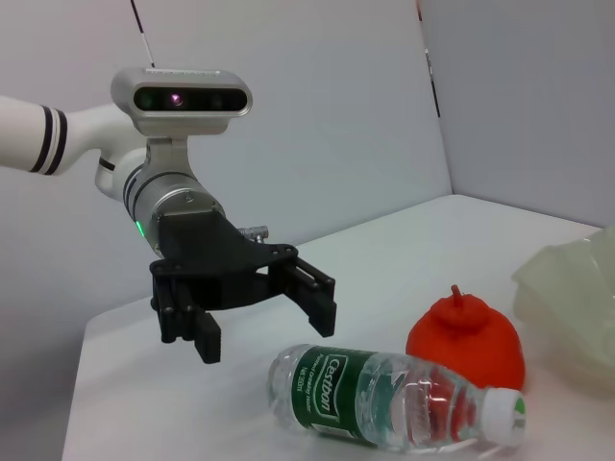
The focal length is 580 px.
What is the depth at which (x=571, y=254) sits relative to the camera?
505 millimetres

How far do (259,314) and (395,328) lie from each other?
187 millimetres

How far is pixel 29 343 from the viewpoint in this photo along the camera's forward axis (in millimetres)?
823

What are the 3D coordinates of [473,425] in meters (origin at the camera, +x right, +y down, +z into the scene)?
(0.095, 0.116, 0.352)

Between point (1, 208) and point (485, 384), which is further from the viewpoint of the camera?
point (1, 208)

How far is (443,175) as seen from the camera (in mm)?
963

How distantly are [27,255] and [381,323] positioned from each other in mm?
505

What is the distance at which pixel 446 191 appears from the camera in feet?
3.193

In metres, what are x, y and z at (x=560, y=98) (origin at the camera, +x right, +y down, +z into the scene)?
(0.279, -0.151, 0.664)

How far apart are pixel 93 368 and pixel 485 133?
1.951ft

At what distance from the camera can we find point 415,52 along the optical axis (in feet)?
2.938

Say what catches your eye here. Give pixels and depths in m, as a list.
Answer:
- bottle (384, 404): 0.369 m

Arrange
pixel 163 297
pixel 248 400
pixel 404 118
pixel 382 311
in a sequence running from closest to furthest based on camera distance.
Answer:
pixel 163 297, pixel 248 400, pixel 382 311, pixel 404 118

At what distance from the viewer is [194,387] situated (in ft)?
1.826

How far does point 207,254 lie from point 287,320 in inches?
12.10

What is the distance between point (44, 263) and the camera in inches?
31.67

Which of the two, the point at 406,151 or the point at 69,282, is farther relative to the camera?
the point at 406,151

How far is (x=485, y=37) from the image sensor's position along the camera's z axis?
75.7 centimetres
